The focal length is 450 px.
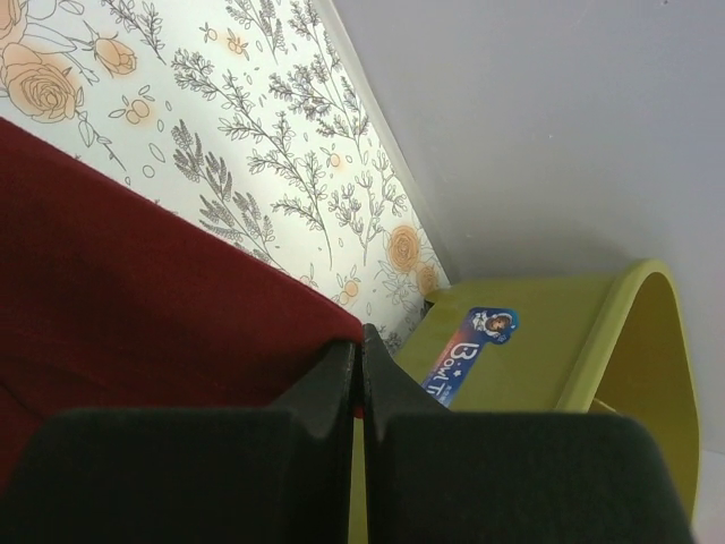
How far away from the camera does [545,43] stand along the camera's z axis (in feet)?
0.875

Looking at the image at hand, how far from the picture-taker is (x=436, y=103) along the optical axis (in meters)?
0.335

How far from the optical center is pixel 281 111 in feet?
0.942

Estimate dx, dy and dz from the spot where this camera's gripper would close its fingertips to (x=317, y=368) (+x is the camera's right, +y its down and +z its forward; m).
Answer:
(-0.009, 0.002, -0.047)

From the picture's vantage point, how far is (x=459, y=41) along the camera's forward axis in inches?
11.57

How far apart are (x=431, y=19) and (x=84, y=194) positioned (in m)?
0.259

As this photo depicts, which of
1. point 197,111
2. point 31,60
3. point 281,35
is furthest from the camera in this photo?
point 281,35

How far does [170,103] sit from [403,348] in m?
0.221

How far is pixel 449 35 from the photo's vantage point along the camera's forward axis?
296 mm

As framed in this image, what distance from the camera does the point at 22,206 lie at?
0.121 meters

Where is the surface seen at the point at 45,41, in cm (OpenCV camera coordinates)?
(-14.5, -10.8, 20.2)

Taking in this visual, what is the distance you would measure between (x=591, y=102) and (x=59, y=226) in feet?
0.945

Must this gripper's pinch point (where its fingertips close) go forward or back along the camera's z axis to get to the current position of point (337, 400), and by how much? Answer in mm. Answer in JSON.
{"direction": "back", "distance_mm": 65}

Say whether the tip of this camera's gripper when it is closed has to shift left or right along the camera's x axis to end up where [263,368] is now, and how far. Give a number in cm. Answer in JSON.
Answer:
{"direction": "left", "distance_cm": 2.9}

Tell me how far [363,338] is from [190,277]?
0.175 ft

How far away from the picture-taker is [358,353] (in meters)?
0.119

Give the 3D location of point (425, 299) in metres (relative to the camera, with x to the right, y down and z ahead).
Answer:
(0.055, 0.020, 0.390)

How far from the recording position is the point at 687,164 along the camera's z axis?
0.267 m

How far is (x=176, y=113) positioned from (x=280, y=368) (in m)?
0.176

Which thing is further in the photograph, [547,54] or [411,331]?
[411,331]

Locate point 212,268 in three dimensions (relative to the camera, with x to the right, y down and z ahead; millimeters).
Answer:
(-44, -3, 130)

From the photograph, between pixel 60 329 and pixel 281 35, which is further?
pixel 281 35

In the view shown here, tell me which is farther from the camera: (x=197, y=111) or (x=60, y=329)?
(x=197, y=111)

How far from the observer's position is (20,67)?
0.643 feet

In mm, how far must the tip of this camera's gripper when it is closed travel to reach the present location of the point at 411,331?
236

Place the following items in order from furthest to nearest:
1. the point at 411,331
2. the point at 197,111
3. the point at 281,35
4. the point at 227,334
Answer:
the point at 411,331, the point at 281,35, the point at 197,111, the point at 227,334
